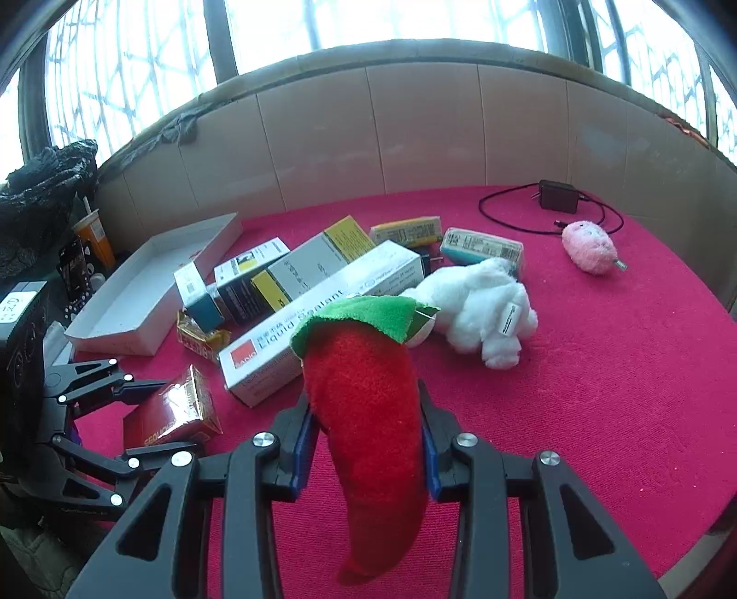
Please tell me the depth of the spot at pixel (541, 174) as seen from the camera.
17.5 in
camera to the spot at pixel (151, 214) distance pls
20.2 in
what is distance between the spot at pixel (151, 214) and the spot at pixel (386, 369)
28.2 in
